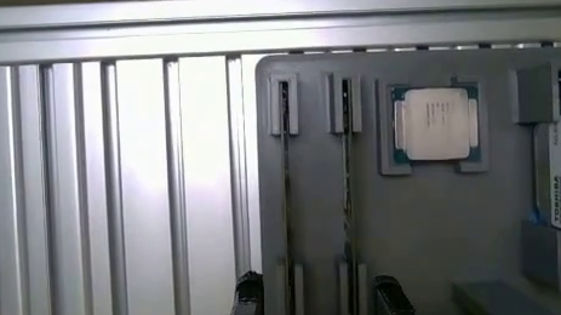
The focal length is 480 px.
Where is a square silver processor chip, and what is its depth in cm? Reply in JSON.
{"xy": [436, 119], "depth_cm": 27.8}
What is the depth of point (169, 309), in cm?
29.7
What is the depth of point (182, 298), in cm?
29.8
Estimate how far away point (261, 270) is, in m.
0.296
